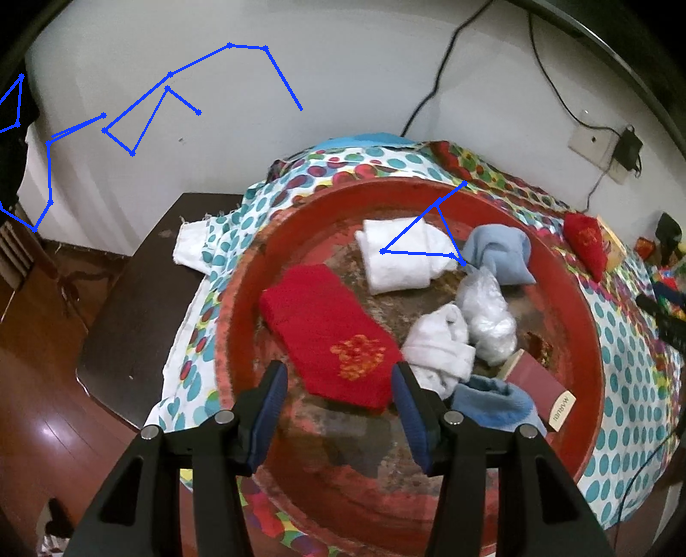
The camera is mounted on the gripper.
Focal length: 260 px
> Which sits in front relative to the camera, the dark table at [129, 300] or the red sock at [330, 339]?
the red sock
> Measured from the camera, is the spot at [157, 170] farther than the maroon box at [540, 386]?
yes
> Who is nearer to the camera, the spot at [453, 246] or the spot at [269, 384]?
the spot at [269, 384]
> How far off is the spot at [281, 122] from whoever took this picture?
roughly 38 cm
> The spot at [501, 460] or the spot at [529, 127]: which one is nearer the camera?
the spot at [501, 460]
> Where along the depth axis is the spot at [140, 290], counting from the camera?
roughly 38 cm
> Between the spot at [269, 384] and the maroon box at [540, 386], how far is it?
roughly 17 cm
